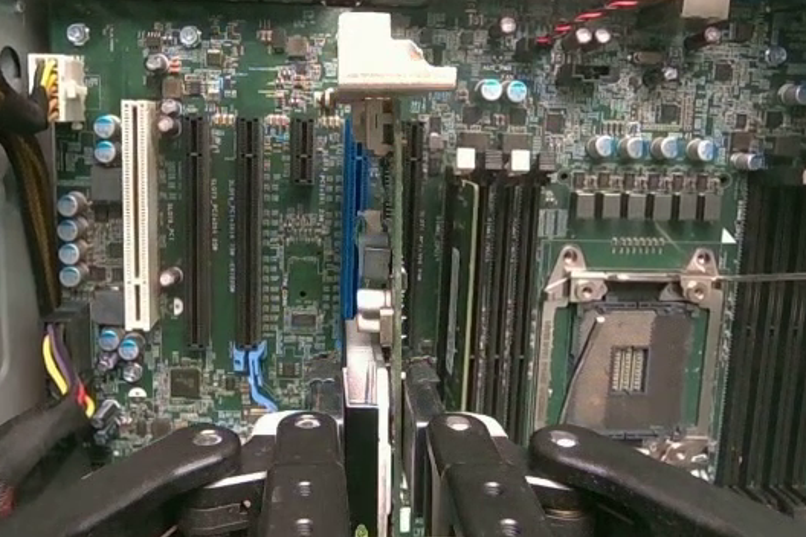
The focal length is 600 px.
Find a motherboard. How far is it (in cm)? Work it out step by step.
Pixel: (570, 186)
Endpoints: (60, 211), (742, 231)
Size in pixels = √((742 - 60)² + (231 - 211)²) = 682 px
True size ≈ 27.1 cm
Depth = focal length × true size / size in pixels = 600 × 27.1 / 682 = 23.8 cm
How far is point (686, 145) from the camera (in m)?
0.24
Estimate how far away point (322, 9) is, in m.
0.23
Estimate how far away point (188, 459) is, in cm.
9.4
